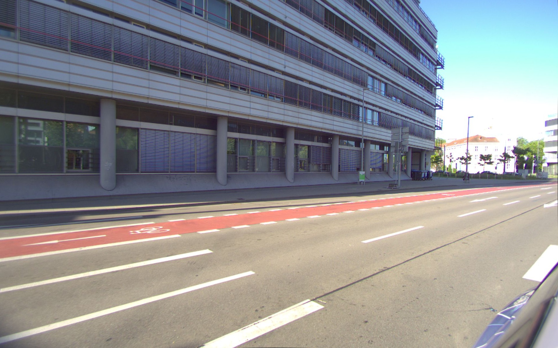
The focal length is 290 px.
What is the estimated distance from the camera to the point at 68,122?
12582 millimetres

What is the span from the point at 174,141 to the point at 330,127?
500 inches

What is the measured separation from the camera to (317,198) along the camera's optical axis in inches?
629

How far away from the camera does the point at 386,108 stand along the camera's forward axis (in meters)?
31.1

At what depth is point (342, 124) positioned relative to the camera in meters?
24.7

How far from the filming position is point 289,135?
68.8ft

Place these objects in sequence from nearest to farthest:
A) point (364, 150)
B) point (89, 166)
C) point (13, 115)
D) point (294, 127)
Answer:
point (13, 115), point (89, 166), point (294, 127), point (364, 150)

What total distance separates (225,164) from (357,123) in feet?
48.9

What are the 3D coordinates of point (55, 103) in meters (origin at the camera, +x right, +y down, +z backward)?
(-9.26, -2.71, -12.16)

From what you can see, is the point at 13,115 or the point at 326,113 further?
the point at 326,113

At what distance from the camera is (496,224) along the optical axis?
8117 mm

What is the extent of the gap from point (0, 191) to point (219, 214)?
8.17 metres

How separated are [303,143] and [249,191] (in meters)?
7.57

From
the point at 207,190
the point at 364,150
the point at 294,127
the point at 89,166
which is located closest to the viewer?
the point at 89,166

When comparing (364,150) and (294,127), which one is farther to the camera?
(364,150)

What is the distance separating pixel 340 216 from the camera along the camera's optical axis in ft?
31.4

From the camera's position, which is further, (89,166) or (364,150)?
(364,150)

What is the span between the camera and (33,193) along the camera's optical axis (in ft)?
36.3

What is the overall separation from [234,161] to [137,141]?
232 inches

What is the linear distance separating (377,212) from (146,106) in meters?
11.9

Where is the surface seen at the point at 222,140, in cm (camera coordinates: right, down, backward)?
(-308, -169, -1674)

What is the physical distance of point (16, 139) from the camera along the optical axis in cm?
1121

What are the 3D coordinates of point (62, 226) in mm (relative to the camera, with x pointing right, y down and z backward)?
(-5722, 1444, -7772)
